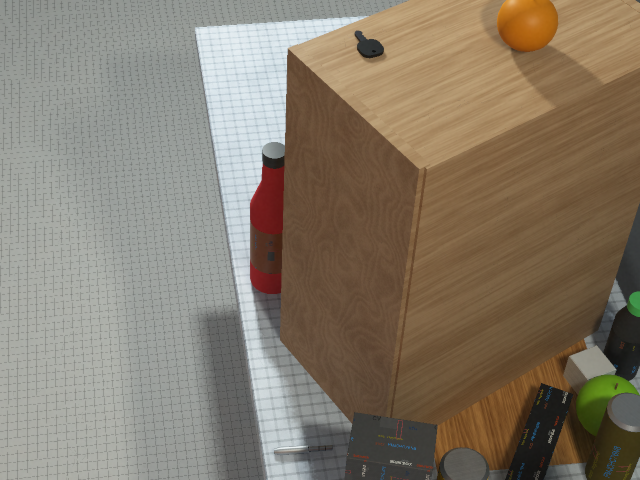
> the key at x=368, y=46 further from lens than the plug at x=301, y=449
no
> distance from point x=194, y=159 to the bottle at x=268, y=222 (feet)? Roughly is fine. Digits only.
5
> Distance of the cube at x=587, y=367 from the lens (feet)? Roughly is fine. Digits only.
5
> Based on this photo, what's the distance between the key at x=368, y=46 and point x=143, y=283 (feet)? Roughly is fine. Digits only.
5
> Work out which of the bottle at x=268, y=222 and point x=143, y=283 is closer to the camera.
bottle at x=268, y=222
